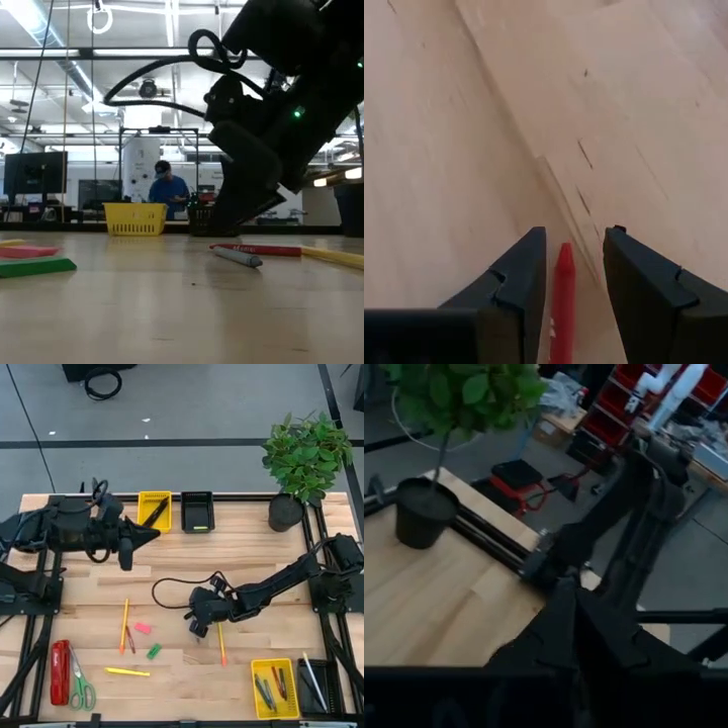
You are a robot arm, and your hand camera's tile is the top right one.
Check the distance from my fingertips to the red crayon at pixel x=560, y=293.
25 millimetres
